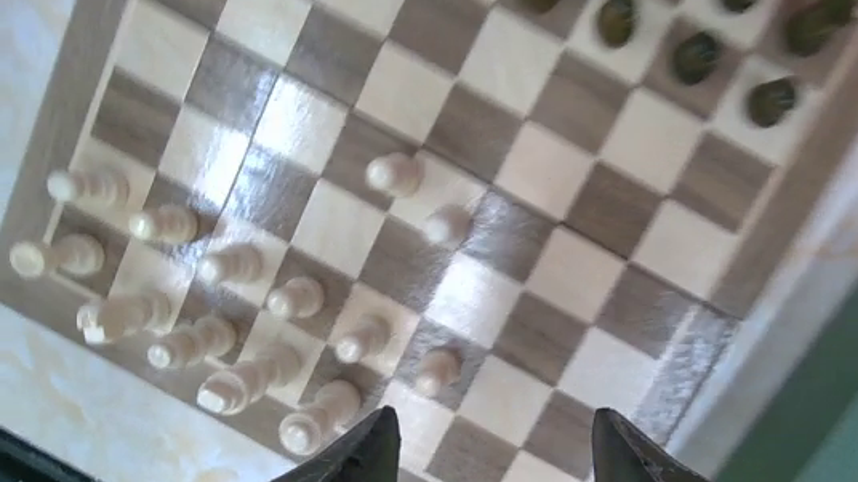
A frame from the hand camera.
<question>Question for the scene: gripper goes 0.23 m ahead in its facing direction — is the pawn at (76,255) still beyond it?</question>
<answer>no</answer>
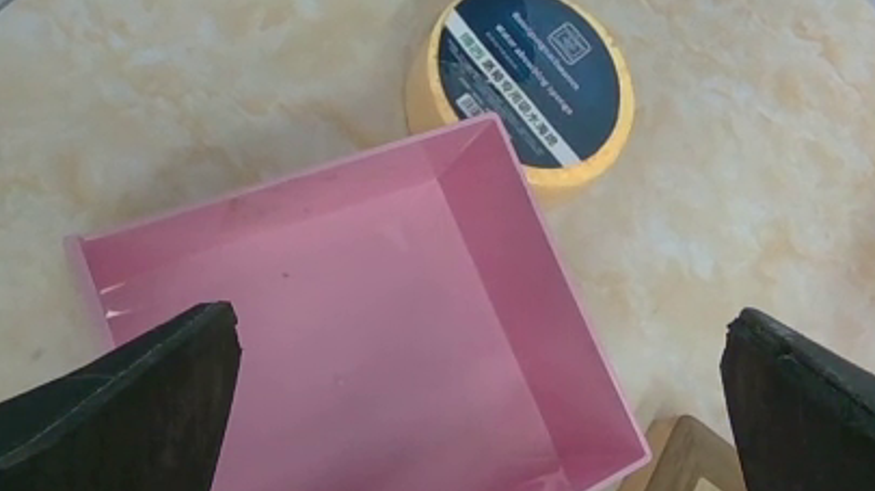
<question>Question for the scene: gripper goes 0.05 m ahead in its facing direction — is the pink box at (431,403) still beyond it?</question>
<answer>yes</answer>
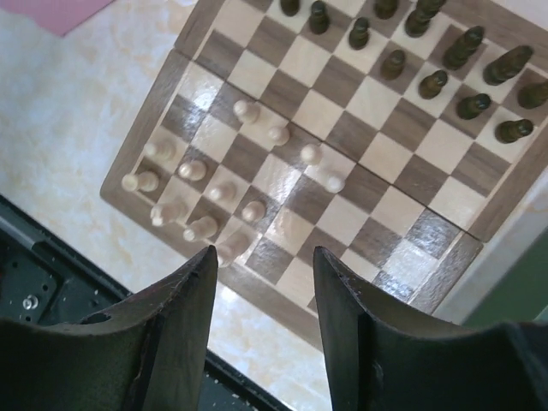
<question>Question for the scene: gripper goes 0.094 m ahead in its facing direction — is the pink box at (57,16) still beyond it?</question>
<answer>yes</answer>
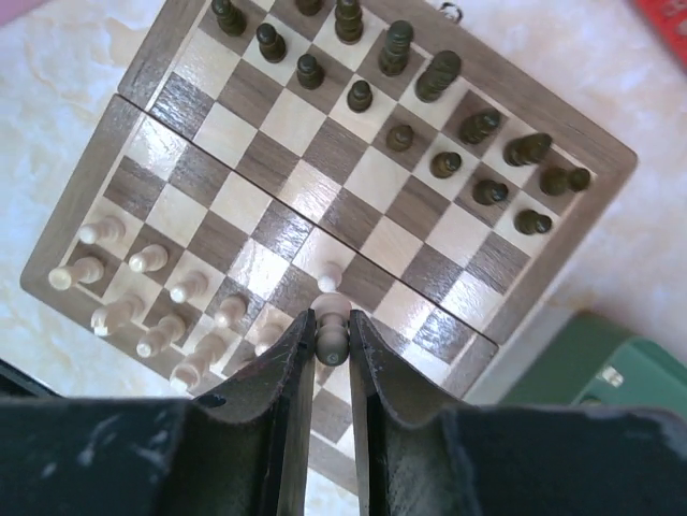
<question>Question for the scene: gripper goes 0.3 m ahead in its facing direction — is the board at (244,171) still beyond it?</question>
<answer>no</answer>
